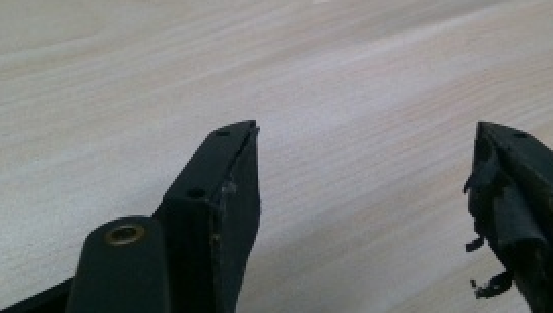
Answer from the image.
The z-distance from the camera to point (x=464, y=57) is 7 inches.
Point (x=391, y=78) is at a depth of 6 inches.
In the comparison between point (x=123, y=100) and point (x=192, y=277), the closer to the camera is point (x=192, y=277).
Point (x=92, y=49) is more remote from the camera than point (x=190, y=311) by 3 inches.
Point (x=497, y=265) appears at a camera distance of 5 inches.
